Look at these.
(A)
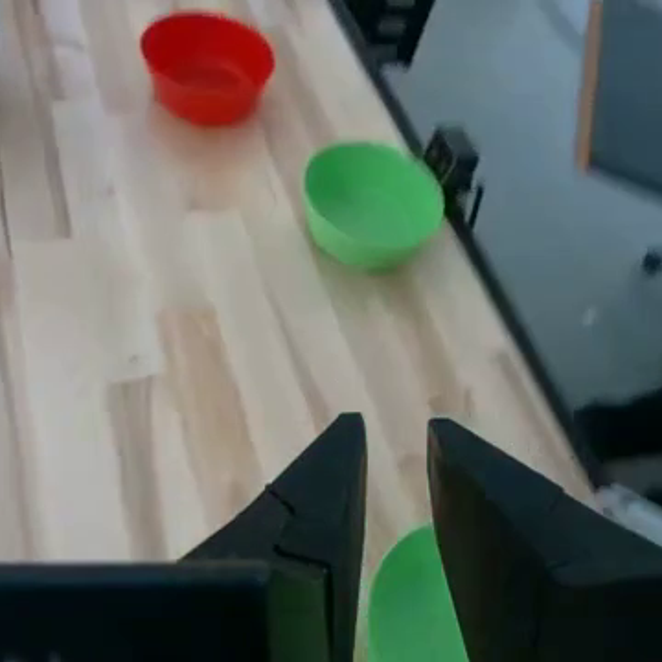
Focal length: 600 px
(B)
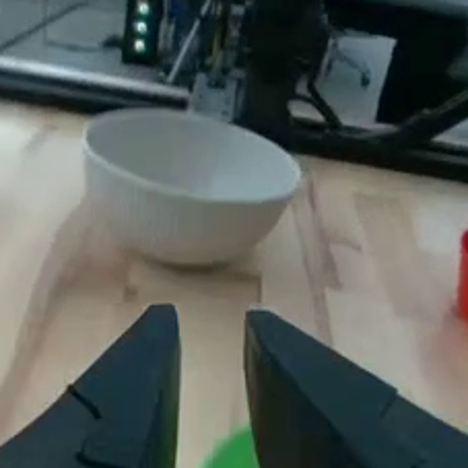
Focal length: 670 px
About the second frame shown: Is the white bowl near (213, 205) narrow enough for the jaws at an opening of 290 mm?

Yep.

